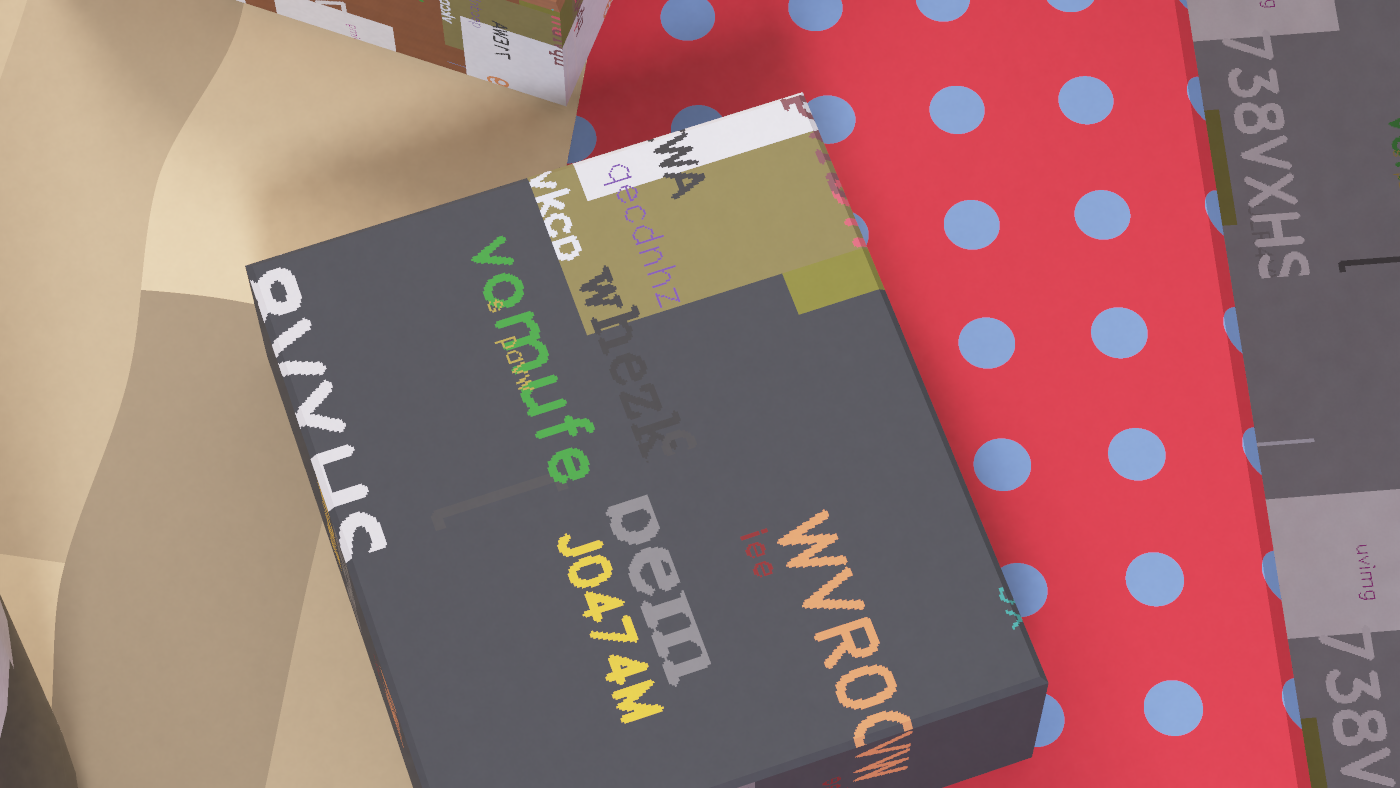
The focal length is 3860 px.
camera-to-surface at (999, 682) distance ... 0.441 m.
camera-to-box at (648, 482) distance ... 0.452 m.
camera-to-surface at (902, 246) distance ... 0.495 m.
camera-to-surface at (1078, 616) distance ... 0.474 m.
